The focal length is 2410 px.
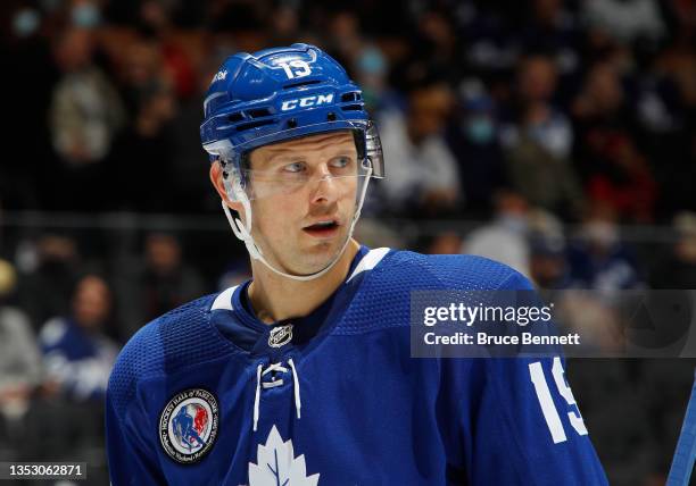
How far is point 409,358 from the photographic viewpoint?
387cm

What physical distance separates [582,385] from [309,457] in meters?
1.68

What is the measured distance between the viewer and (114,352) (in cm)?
1082

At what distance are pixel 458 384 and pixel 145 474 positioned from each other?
0.84 metres

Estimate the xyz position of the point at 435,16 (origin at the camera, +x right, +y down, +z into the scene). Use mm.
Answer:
(652, -1701, 18047)

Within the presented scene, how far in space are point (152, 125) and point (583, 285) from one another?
11.9ft

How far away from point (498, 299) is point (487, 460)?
266mm

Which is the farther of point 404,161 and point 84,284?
point 404,161

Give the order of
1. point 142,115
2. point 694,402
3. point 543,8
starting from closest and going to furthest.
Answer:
point 694,402
point 142,115
point 543,8

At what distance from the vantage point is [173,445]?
166 inches

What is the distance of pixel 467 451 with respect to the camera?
380cm

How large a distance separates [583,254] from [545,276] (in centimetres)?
60

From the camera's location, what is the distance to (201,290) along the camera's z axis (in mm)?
11070

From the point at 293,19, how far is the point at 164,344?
12016mm

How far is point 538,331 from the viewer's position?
377cm

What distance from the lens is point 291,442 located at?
3.94 meters

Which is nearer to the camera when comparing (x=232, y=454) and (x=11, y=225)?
(x=232, y=454)

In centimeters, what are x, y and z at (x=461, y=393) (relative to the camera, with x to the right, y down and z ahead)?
(18, 24, 378)

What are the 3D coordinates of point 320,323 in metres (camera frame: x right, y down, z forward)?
(-0.05, 0.14, 4.11)

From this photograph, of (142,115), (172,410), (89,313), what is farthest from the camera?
(142,115)

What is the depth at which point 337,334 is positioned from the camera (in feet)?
13.2

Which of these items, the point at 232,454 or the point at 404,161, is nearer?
the point at 232,454

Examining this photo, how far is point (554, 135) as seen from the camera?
16.6m
